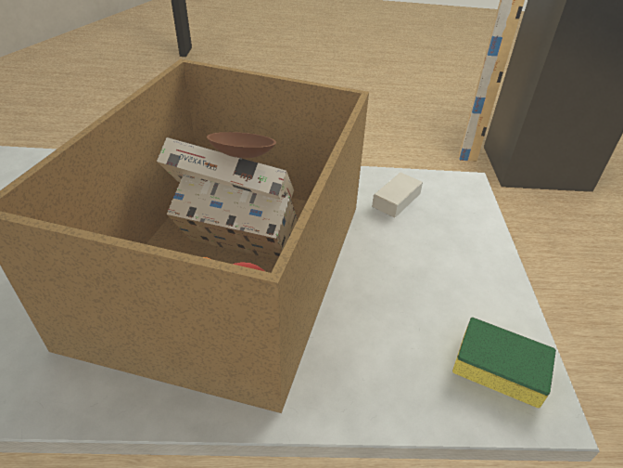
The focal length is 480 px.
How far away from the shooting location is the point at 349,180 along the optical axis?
0.69 m

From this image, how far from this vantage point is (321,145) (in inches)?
30.48

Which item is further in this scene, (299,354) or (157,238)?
(157,238)

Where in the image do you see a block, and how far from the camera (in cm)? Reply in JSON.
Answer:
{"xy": [397, 194], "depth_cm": 83.4}

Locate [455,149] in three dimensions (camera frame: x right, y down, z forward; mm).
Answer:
(785, -458, 2563)

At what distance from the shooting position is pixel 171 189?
0.80m

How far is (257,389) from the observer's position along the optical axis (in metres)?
0.54

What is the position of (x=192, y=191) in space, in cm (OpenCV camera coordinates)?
(-16.7, -5.9, 69.0)

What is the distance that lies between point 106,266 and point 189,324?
0.315ft

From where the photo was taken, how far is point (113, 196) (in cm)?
65.8

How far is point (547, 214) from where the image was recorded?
215.6cm

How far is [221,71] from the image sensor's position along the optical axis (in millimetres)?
743

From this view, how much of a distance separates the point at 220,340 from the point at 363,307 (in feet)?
0.81

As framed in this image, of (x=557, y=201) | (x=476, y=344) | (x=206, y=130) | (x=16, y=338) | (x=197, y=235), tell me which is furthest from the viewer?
(x=557, y=201)

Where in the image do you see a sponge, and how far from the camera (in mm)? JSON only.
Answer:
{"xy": [506, 362], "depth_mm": 571}

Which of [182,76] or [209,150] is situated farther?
[182,76]

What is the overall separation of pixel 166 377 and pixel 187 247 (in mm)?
235

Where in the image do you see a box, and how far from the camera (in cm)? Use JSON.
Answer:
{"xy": [223, 169], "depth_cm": 67.1}

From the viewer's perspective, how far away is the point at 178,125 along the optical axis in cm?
78.0

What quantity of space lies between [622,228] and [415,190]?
5.738ft
